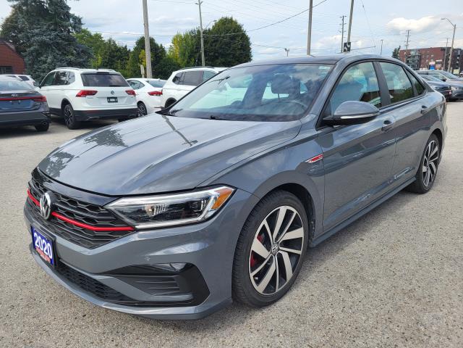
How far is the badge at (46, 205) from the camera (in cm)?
182.8
